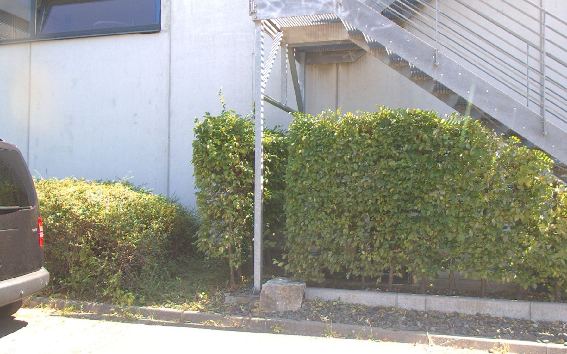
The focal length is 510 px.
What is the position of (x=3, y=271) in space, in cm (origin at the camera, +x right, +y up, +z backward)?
(-254, -82, -469)

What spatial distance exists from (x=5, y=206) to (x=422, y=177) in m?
4.01

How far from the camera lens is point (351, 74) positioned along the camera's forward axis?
779 cm

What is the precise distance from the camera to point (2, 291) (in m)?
4.66

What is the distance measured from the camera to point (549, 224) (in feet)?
16.0

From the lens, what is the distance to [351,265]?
5.55 meters

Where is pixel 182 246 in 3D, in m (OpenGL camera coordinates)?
(-1.41, -0.93, -7.20)

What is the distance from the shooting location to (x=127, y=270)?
6.23 metres

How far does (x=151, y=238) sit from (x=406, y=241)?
118 inches

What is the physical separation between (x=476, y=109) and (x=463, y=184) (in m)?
1.27

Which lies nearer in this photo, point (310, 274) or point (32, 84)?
point (310, 274)

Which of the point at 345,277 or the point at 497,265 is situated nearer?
the point at 497,265

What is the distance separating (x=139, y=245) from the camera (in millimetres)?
6020

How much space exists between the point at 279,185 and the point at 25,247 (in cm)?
304

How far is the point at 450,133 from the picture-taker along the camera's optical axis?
5066 mm

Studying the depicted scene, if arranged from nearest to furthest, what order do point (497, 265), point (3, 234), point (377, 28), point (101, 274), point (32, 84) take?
point (3, 234)
point (497, 265)
point (377, 28)
point (101, 274)
point (32, 84)

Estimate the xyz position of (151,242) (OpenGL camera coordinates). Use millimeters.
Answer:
(-1540, -729, -5995)

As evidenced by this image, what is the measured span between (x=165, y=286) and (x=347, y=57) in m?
4.14

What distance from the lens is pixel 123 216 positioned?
6012mm

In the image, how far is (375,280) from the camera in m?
6.20

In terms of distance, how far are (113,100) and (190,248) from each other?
126 inches

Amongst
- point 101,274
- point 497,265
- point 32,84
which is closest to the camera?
point 497,265
